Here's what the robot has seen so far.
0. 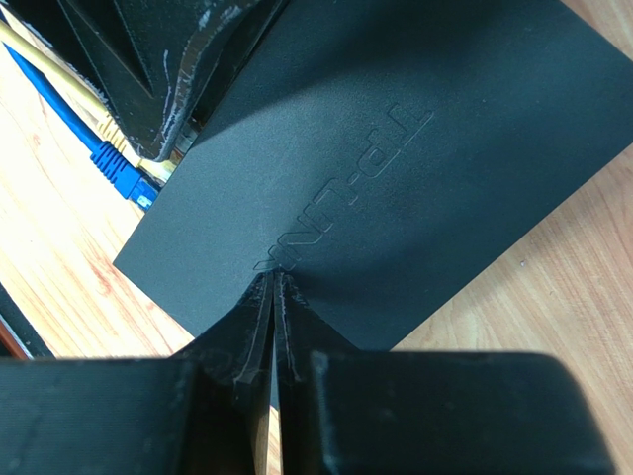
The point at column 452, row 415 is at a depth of 3 cm.
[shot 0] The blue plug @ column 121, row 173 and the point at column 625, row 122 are 16 cm apart.
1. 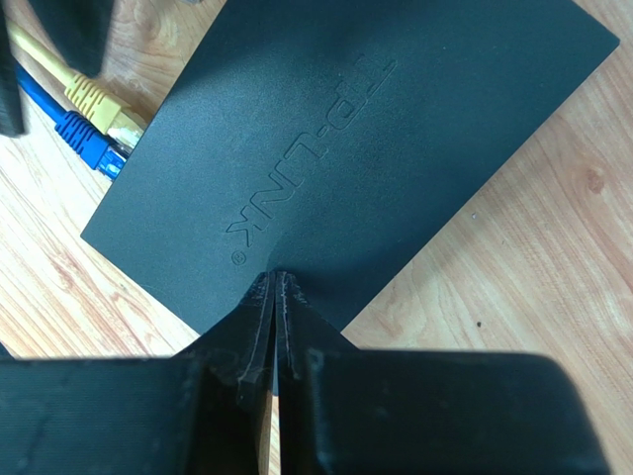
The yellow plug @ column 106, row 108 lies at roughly 15 cm from the camera.
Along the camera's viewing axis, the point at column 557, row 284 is 17 cm out.
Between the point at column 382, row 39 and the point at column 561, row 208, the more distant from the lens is the point at column 561, row 208.
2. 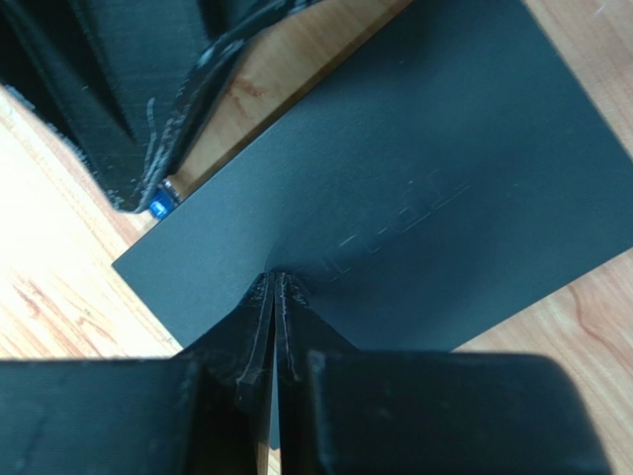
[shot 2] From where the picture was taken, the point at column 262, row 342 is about 9 cm away.
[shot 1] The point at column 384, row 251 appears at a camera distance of 15 cm.
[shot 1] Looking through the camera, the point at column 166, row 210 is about 15 cm away.
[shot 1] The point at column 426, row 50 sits 13 cm from the camera.
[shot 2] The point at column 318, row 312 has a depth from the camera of 15 cm.
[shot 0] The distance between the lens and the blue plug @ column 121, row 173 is 16 cm.
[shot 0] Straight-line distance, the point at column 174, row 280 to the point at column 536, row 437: 15 cm.
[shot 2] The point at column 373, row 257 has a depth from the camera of 15 cm.
